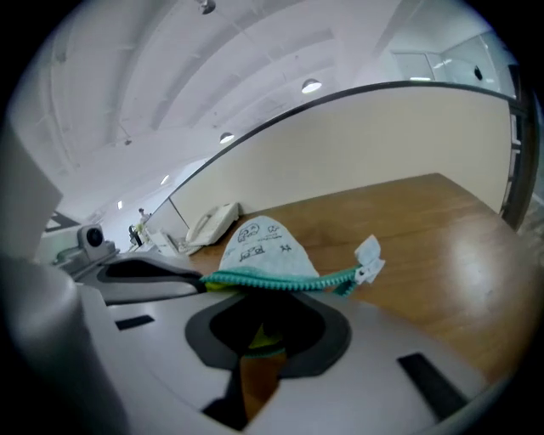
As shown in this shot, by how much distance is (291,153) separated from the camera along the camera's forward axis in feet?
1.149

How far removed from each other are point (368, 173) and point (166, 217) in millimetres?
1294

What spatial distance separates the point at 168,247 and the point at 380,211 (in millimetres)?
1212

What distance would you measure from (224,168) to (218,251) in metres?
0.304

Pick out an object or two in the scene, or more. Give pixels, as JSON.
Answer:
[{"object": "teal zipper", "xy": [280, 281]}]

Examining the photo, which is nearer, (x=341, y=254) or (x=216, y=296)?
(x=216, y=296)

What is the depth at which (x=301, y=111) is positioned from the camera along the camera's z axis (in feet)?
0.924

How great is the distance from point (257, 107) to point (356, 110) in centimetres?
468.5

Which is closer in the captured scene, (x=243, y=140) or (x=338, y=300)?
(x=338, y=300)

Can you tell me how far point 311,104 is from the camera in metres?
0.267

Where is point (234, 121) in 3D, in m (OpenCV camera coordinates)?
(-1.427, -3.461, 3.828)

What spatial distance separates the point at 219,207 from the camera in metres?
0.546

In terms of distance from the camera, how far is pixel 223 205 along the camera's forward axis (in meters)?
0.558

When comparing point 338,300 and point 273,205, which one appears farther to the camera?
point 273,205

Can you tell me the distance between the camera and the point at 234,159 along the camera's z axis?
0.421 m

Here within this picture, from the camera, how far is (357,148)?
0.280 m

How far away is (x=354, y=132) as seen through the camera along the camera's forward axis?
0.859 feet

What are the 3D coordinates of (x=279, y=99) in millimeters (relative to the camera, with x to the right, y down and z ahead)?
(157, -3638, 3115)
